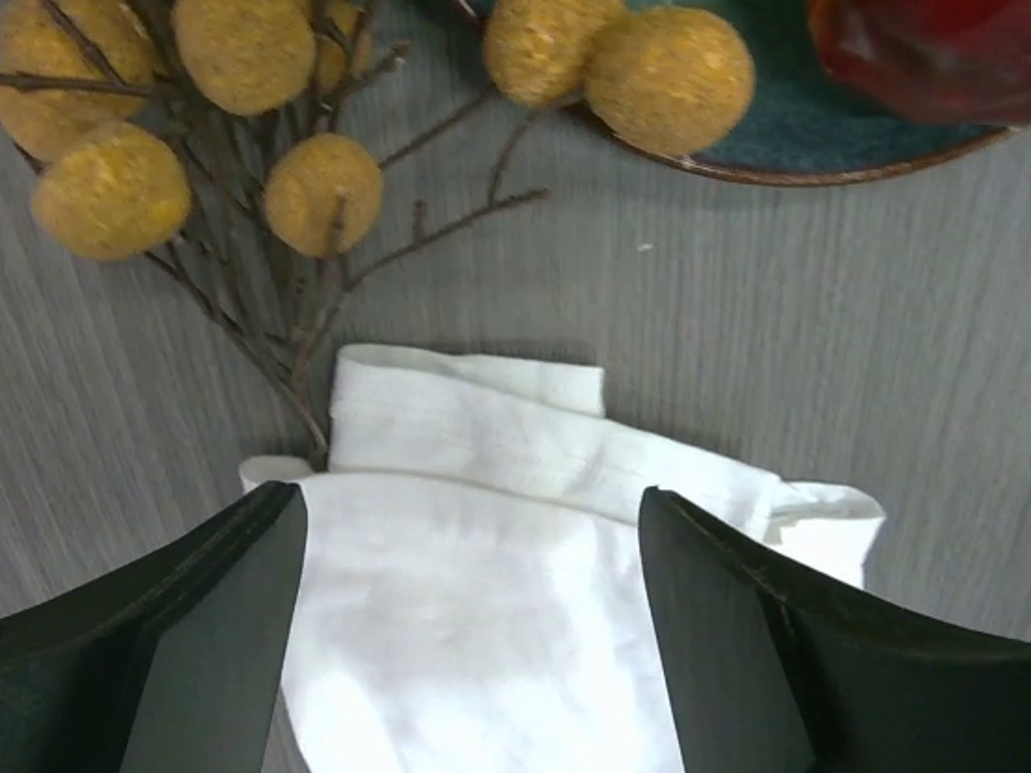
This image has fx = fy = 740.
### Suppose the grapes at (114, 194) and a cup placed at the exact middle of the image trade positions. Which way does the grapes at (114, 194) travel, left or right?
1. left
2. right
2

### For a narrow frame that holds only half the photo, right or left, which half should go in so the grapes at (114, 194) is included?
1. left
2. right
1

